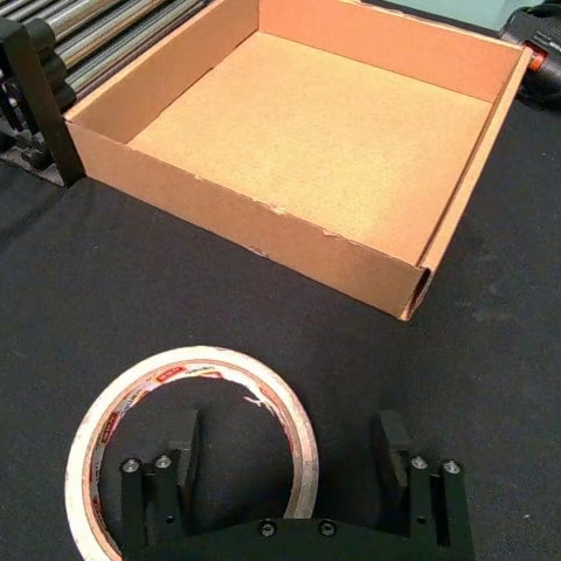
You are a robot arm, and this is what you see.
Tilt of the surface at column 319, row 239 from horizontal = 89 deg
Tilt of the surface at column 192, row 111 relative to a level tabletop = 1 deg
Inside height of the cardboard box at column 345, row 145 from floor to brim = 38 millimeters
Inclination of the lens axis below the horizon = 55 deg
